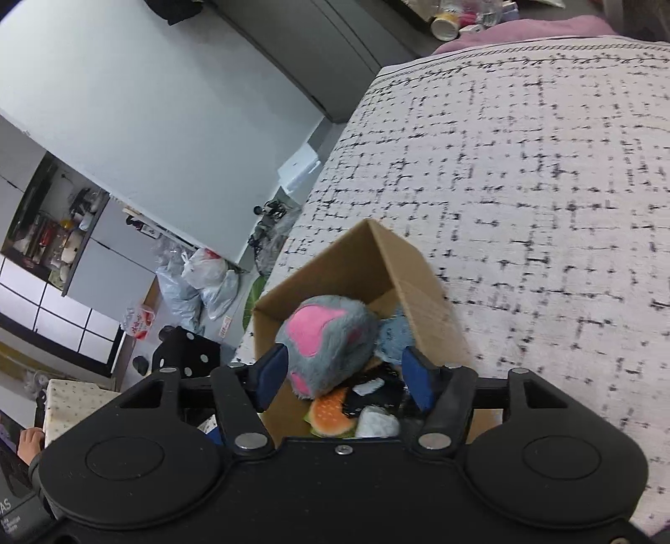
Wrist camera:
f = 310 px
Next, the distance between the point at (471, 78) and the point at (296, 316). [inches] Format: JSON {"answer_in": 15.5}
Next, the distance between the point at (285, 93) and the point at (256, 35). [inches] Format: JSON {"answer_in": 13.5}
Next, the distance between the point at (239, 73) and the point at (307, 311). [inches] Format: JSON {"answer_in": 53.8}
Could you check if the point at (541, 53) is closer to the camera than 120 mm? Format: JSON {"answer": false}
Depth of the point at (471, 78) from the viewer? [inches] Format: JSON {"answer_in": 13.8}
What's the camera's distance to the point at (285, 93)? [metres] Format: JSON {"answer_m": 1.319}
